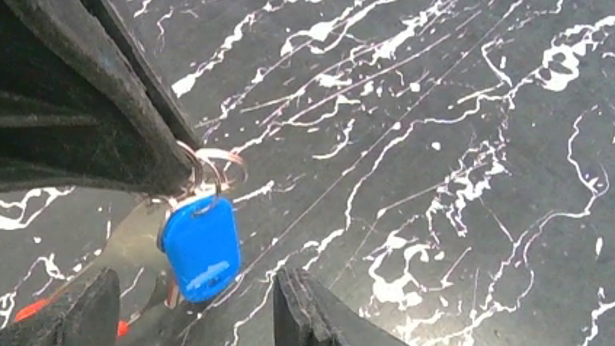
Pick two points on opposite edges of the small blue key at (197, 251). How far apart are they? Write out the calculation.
Real span: about 2.2 cm
Opposite edges: (170, 264), (238, 234)
Span in the image = sqrt((238 - 170)^2 + (264 - 234)^2) = 74 px
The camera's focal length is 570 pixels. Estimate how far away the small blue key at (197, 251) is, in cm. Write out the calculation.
Distance from the camera = focal length * real span / span in the image = 570 * 2.2 / 74 = 16.9 cm
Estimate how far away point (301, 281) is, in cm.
13.4
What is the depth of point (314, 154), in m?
0.347
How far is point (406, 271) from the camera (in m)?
0.304
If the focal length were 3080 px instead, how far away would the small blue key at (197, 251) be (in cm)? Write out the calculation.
Distance from the camera = focal length * real span / span in the image = 3080 * 2.2 / 74 = 91.6 cm
